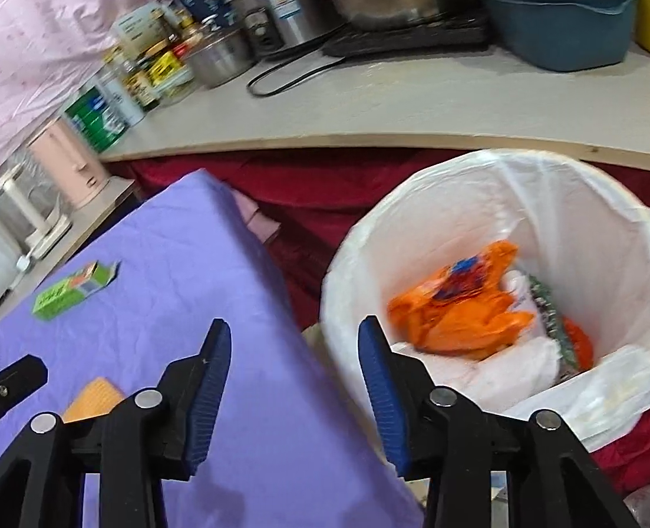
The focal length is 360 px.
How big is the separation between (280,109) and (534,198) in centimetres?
38.5

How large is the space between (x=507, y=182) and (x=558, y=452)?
0.289m

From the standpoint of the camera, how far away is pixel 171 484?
0.221 metres

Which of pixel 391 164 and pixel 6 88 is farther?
pixel 6 88

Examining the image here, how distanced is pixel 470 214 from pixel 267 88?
473 mm

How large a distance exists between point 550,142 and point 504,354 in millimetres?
181

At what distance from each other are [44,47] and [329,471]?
1.261 m

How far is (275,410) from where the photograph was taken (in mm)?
245

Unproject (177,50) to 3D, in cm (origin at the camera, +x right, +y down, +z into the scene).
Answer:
(-46.8, -68.8, 96.7)

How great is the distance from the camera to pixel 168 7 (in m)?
1.027

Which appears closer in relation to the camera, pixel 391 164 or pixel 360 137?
pixel 360 137

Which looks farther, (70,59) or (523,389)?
(70,59)

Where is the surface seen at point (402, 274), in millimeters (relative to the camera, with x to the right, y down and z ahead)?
(71, 10, 330)

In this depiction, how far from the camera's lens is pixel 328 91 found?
1.612 ft

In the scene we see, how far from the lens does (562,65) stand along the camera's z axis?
309 mm

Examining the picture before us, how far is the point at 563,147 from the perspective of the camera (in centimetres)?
25.3

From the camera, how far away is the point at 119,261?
46.2cm

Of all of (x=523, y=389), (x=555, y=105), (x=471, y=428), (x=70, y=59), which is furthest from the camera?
(x=70, y=59)

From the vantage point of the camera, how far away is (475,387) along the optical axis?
0.252 metres

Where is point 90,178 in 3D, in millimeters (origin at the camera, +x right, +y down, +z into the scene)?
(-623, -222, 810)

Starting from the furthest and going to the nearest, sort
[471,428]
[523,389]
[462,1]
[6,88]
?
[6,88] > [462,1] > [523,389] > [471,428]

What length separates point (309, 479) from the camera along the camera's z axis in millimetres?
203

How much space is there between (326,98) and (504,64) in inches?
9.93
